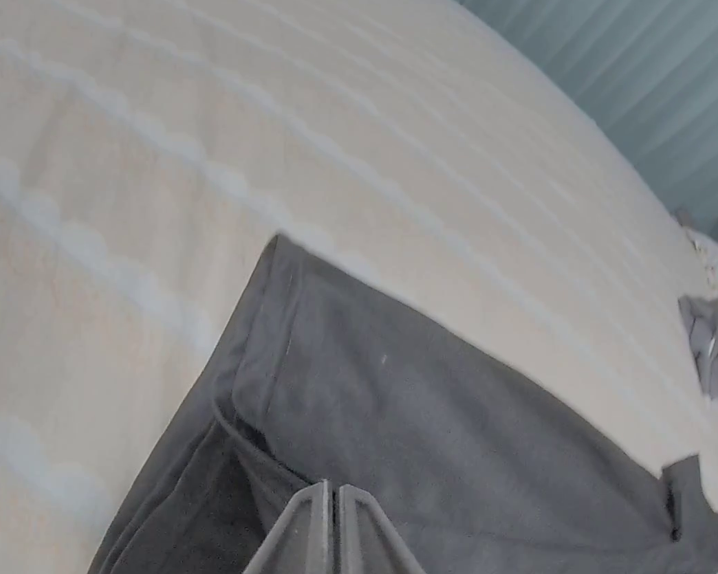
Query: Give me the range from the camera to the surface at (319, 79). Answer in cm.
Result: 26.9 centimetres
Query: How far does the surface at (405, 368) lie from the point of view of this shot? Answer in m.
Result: 0.155 metres
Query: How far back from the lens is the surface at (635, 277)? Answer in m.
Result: 0.440 metres
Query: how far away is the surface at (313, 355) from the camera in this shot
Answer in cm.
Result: 13.6 centimetres
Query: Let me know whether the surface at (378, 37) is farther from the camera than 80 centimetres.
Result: No
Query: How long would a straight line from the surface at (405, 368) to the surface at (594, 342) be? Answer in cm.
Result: 23.6 centimetres
